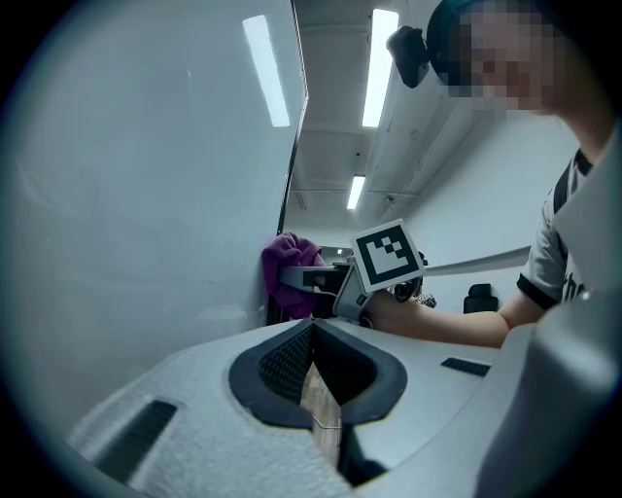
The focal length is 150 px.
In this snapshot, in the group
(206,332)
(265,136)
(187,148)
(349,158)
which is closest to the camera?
(187,148)

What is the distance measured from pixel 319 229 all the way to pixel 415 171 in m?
3.032

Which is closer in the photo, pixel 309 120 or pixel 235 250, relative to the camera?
pixel 235 250

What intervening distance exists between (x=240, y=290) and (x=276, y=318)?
0.116m

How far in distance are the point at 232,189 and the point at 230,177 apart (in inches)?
0.47

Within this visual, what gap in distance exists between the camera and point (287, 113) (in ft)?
0.774

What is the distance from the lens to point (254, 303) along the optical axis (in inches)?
7.55

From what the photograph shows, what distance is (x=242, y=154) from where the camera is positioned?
14.0 centimetres

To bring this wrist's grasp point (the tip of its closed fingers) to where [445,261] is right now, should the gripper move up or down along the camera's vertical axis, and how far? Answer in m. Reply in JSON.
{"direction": "down", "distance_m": 0.195}

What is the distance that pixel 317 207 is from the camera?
4639mm

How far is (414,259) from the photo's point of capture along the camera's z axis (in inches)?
5.16

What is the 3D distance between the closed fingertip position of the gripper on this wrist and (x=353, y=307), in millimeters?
49

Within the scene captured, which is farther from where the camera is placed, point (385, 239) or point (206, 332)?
point (385, 239)

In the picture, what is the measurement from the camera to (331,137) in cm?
215.3

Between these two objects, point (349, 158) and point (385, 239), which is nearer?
point (385, 239)

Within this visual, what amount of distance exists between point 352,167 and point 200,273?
328.3 cm

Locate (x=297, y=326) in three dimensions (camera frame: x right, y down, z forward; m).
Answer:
(-0.009, 0.057, 0.096)

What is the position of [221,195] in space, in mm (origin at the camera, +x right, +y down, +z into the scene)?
(-83, -47, 120)

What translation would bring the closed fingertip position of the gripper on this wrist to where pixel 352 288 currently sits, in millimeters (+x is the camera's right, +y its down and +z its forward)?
(36, -9, 38)

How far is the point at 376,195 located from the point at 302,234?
241.6 centimetres

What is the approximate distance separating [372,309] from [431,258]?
3024mm

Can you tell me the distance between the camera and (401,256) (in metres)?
0.137

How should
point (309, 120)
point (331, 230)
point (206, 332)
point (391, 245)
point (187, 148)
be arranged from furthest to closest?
point (331, 230) > point (309, 120) > point (391, 245) > point (206, 332) > point (187, 148)

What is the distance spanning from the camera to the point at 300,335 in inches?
3.45

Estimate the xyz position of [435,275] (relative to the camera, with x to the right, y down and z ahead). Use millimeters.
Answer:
(2222, 531, 2128)

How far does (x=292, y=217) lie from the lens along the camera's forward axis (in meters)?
4.703

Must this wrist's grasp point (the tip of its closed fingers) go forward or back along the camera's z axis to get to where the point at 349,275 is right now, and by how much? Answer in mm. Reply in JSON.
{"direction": "forward", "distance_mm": 43}
